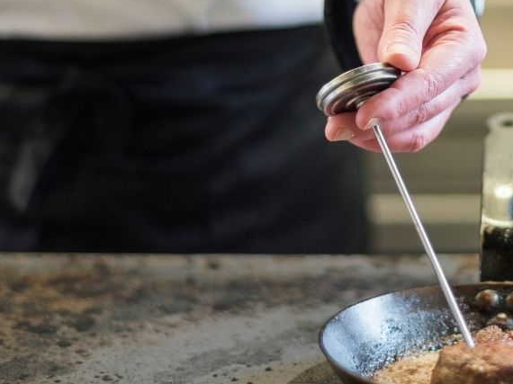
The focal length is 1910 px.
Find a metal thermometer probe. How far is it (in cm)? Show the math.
Position in the image: (353, 101)
Edge pixels: (348, 72), (472, 347)
Size in the image = sqrt((472 - 348)**2 + (347 - 72)**2) = 302 px
True size ~ 16.6 cm
Distance from the camera = focal length * true size / size in the image = 1910 * 16.6 / 302 = 105.0 cm
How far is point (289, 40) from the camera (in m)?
1.485
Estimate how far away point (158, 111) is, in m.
1.454
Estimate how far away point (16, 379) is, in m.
1.106
